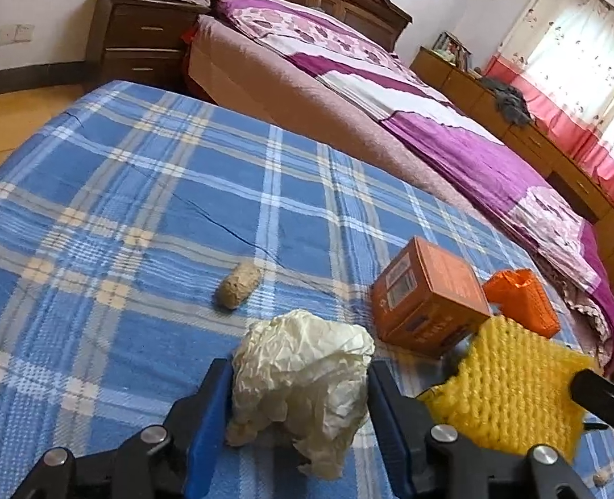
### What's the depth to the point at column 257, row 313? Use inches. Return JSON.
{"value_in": 6.3}

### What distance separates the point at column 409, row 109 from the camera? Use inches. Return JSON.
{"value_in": 42.6}

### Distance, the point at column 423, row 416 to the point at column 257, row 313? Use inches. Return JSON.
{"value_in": 3.8}

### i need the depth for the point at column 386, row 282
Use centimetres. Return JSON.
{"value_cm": 19.7}

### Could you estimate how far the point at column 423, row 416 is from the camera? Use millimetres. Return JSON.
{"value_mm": 83}

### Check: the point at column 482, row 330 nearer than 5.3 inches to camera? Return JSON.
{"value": false}

